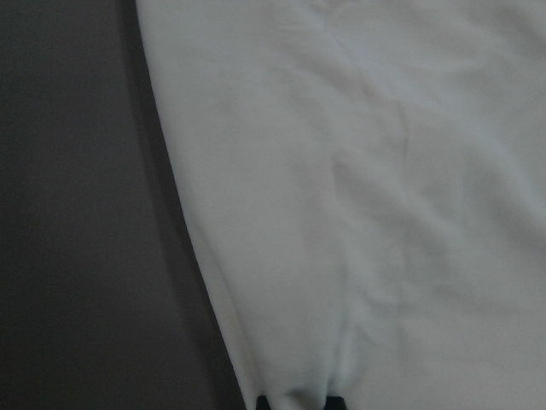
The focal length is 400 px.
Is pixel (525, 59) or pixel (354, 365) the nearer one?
pixel (354, 365)

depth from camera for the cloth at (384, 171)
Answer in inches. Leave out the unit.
7.0

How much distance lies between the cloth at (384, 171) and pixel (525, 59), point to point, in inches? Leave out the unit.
4.0

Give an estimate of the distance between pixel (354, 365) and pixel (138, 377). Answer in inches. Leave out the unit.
3.3

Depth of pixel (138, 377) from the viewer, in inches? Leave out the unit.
6.0

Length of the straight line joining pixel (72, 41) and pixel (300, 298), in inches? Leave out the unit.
5.8

